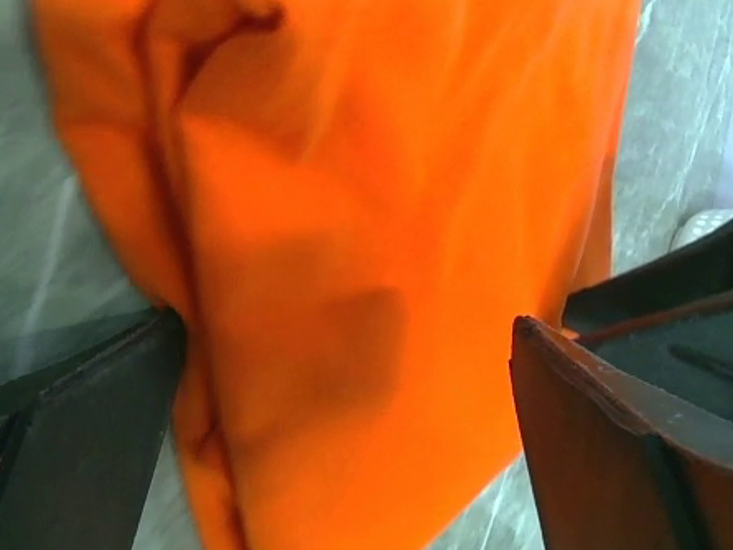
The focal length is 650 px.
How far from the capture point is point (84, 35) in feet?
0.348

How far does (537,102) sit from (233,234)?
122mm

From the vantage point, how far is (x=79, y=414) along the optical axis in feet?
0.334

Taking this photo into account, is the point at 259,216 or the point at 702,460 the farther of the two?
the point at 259,216

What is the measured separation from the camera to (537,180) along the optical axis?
0.218 metres

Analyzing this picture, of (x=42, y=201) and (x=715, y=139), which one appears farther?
(x=715, y=139)

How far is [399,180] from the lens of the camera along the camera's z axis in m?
0.161

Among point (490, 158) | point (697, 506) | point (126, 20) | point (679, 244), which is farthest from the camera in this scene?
point (679, 244)

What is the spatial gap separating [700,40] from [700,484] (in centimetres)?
53.6

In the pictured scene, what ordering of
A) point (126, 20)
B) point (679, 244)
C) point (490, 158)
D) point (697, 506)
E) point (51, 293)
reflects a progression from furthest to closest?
point (679, 244), point (490, 158), point (51, 293), point (126, 20), point (697, 506)

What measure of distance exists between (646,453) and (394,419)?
0.369 feet

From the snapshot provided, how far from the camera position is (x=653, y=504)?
2.96 inches

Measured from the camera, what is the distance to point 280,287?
14.1 cm

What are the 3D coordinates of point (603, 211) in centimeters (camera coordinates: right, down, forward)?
(10.3, -2.8, 27.9)

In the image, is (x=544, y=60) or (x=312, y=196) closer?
(x=312, y=196)

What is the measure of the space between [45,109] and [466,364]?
0.142 meters

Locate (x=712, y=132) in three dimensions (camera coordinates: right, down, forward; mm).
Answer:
(335, -138, 615)

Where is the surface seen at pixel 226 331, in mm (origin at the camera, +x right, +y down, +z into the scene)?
(-29, 12, 135)

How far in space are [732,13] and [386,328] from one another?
576 mm

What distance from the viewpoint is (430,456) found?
0.204 m

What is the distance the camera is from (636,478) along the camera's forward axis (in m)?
0.080

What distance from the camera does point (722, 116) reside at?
2.089 ft
